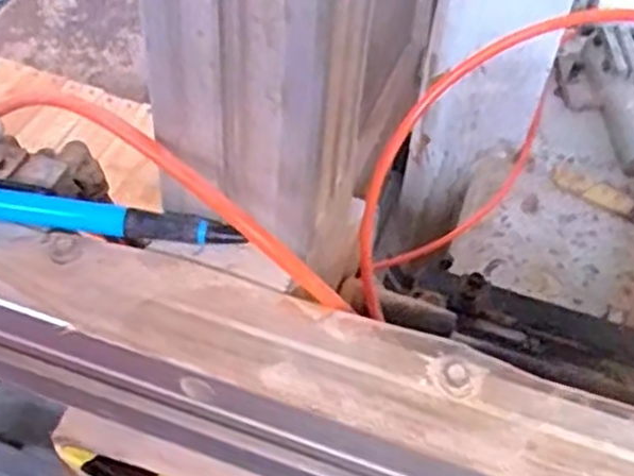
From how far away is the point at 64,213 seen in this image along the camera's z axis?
31.6cm

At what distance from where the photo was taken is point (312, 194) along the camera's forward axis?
0.310m

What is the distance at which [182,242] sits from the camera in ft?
1.049

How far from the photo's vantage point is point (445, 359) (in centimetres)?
28.9

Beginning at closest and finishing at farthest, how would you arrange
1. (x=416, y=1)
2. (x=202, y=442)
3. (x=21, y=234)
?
(x=21, y=234) < (x=202, y=442) < (x=416, y=1)

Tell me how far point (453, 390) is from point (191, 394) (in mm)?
103

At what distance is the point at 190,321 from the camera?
0.982ft

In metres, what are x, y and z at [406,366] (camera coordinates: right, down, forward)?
(0.032, 0.046, 0.289)

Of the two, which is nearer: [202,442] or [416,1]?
[202,442]

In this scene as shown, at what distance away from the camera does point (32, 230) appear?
315 millimetres

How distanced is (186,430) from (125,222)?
0.313ft

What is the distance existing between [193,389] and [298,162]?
9.8 cm

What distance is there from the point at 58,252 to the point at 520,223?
1.957 feet

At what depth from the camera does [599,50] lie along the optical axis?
3.024 feet

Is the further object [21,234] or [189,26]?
[21,234]

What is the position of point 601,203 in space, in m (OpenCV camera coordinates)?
(0.298, -0.036, 0.848)

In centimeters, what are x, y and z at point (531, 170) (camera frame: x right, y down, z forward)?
(23.0, -7.2, 86.8)

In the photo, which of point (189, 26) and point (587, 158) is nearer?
point (189, 26)

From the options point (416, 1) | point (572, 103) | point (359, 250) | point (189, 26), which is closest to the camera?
point (189, 26)

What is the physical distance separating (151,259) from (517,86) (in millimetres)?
613

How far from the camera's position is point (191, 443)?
35.4 cm

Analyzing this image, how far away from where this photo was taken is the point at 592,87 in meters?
0.930

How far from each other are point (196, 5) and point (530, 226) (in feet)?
2.048
